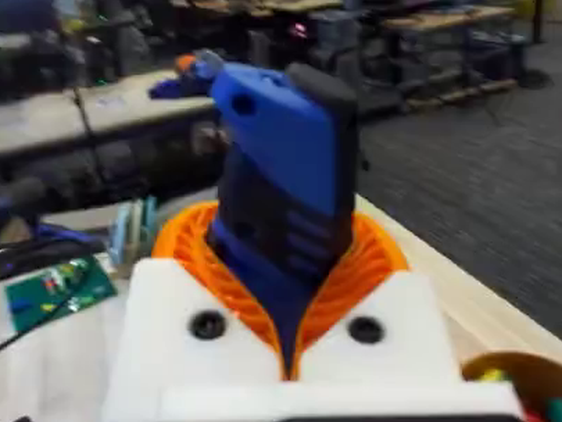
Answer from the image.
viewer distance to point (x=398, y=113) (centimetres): 450.3
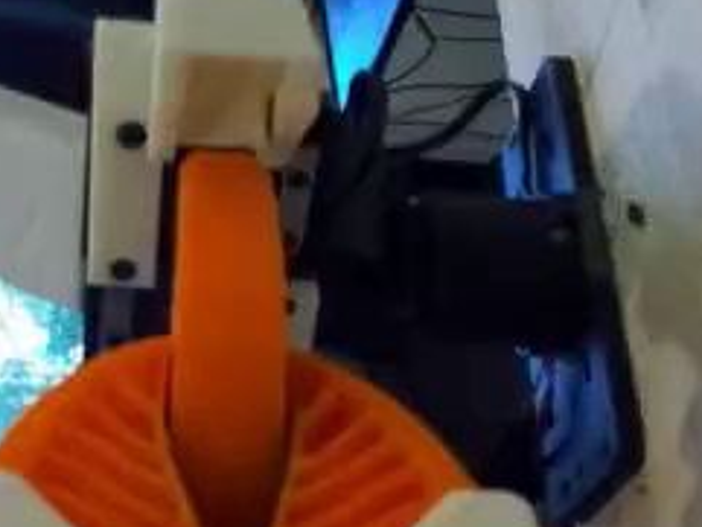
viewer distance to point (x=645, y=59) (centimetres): 42.2
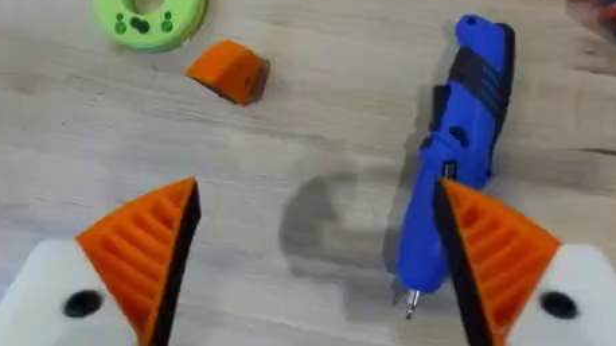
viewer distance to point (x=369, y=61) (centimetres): 39.2
